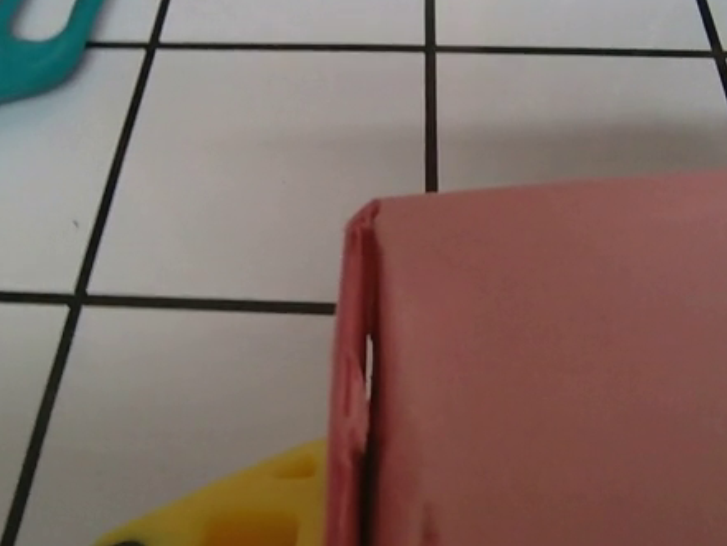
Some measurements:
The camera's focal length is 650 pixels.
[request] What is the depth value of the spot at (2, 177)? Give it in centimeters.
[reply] 20.4 centimeters
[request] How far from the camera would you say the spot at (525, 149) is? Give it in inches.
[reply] 8.0 inches
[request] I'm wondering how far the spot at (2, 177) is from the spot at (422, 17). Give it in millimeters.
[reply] 153 millimeters
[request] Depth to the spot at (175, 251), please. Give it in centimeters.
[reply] 19.1 centimeters
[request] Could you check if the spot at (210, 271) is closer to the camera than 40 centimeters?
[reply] Yes
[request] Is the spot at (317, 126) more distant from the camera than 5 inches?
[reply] Yes
